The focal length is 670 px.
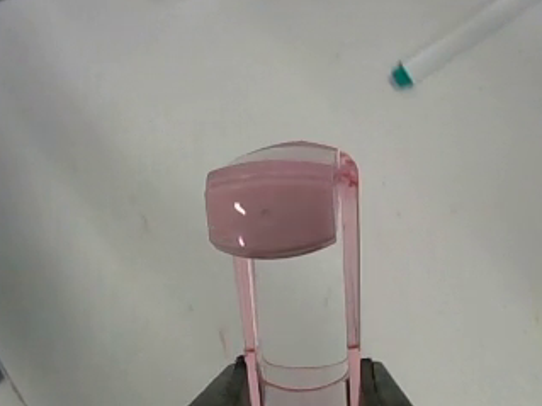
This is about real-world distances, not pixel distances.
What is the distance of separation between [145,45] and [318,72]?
0.115 m

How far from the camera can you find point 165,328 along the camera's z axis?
1.209 ft

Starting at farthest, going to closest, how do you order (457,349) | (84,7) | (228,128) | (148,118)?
1. (84,7)
2. (148,118)
3. (228,128)
4. (457,349)

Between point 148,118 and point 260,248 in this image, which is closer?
point 260,248

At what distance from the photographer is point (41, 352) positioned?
1.320 feet

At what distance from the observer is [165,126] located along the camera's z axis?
39.7 centimetres

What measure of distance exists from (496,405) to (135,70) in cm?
27.7

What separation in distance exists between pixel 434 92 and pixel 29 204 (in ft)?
0.833

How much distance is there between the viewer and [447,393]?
29.6 centimetres

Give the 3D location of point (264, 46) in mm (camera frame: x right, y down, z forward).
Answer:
(-3, -84, 380)

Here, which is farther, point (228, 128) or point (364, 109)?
point (228, 128)

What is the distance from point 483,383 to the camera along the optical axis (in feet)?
0.952

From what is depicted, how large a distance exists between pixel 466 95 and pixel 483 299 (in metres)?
0.099

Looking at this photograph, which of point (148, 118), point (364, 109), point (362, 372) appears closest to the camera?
point (362, 372)

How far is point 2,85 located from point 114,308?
0.573ft

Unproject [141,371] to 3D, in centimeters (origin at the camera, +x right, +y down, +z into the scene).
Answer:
(-7.1, 9.3, 37.0)

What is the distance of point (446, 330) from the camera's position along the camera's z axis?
0.994ft

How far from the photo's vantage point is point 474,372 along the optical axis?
29.3 cm

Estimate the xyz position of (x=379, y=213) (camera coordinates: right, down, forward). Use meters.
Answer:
(0.054, 0.005, 0.330)

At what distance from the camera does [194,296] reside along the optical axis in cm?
36.5

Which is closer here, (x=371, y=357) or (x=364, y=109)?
(x=371, y=357)

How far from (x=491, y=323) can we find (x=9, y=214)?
0.990 ft

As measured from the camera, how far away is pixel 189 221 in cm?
37.6
